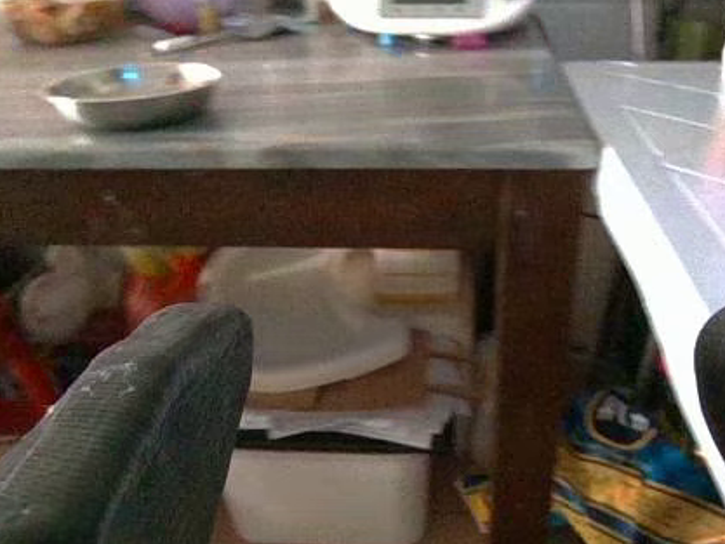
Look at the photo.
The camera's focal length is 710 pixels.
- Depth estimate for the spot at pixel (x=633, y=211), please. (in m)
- about 0.404 m
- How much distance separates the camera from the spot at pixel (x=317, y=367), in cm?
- about 98.8 cm
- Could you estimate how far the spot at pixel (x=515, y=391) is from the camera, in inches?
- about 24.6 in
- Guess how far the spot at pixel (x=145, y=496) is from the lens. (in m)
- about 0.067 m
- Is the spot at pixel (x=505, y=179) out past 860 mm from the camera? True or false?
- false
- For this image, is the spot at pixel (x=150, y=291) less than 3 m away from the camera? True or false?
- true
